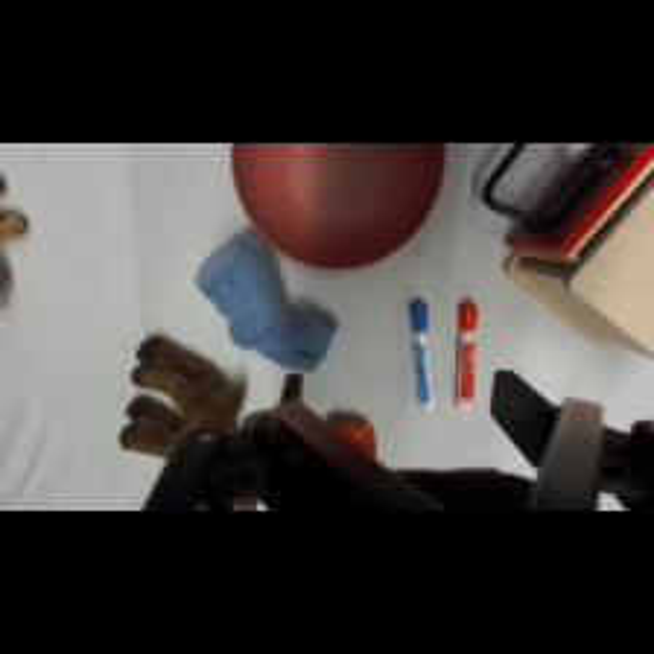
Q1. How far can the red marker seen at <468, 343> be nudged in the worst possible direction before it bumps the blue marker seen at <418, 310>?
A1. around 1.0 inches

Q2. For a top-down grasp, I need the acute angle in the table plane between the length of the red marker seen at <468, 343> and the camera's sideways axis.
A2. around 86°

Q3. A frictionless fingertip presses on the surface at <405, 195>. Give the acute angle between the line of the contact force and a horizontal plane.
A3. around 34°

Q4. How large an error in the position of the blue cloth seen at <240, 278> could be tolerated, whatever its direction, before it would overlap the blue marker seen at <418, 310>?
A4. around 3.0 inches

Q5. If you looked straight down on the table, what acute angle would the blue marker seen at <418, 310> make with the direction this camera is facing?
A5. around 10°

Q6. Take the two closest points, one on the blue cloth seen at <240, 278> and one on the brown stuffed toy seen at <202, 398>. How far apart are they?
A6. around 2.0 inches

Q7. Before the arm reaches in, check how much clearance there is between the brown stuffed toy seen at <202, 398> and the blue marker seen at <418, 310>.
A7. around 7.3 inches

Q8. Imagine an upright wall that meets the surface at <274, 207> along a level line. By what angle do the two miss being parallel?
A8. around 34°

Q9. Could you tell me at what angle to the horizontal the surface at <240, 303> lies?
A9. around 19°

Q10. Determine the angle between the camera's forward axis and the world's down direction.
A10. around 15°

